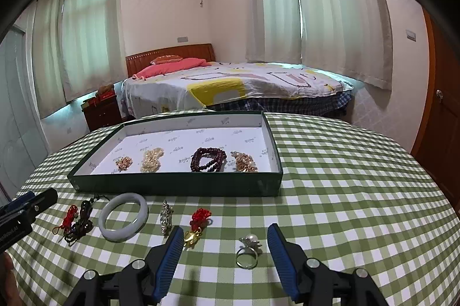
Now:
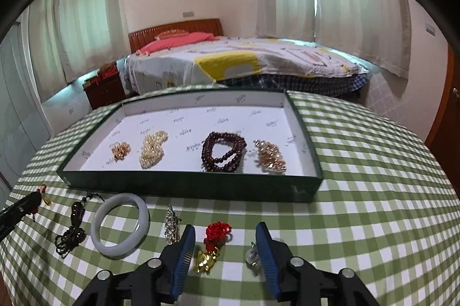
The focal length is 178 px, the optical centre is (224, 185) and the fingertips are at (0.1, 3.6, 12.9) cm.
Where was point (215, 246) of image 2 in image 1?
[198, 227]
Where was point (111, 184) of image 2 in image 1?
[116, 187]
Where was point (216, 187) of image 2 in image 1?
[200, 184]
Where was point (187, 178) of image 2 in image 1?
[179, 181]
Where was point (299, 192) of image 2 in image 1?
[265, 187]
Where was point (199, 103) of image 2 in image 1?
[190, 125]
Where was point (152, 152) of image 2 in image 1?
[151, 163]
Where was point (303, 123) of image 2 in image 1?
[273, 137]
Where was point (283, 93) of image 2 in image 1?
[261, 114]
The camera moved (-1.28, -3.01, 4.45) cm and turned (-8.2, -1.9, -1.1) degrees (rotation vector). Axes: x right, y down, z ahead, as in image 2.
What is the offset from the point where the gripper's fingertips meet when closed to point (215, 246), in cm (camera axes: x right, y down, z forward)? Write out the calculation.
In image 1: (198, 227)
Lens distortion: small
Without the rotation = (198, 227) rotated by (8.2, 1.9, 1.1) degrees = (204, 200)
Disparity in y = 200 - 246 = -46 px
Pixels from centre = 200 - 185 = 15 px
Depth = (focal length × move down - pixels from centre × move ahead) / disparity = (178 × (-3.01) - 15 × 4.45) / (-46) = (-535.78 - 66.75) / (-46) = -602.53 / (-46) = 13.1 cm
Right of the camera ≈ -0.7 cm
Down from the camera ≈ 4.7 cm
From the fingertips = (right, down, depth) - fingertips = (-0.7, 4.7, 13.1) - (0.1, 3.6, 12.9) = (-0.8, 1.1, 0.2) cm
Is that point where the fingertips would close? maybe
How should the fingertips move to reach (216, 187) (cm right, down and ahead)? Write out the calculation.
In image 1: (200, 184)
Lens distortion: small
Without the rotation = (200, 184) rotated by (8.2, 1.9, 1.1) degrees = (206, 158)
Disparity in y = 158 - 187 = -29 px
Pixels from centre = 158 - 185 = -27 px
Depth = (focal length × move down - pixels from centre × move ahead) / disparity = (178 × (-3.01) - (-27) × 4.45) / (-29) = (-535.78 - (-120.15)) / (-29) = -415.63 / (-29) = 14.3 cm
Right of the camera = (x - centre x) × depth / focal length = (216 - 224) × 14.3 / 178 = -0.6 cm
Down from the camera = (y - centre y) × depth / focal length = (187 - 185) × 14.3 / 178 = 0.2 cm
From the fingertips = (right, down, depth) - fingertips = (-0.6, 0.2, 14.3) - (0.1, 3.6, 12.9) = (-0.7, -3.4, 1.4) cm
Is that point where the fingertips would close? no
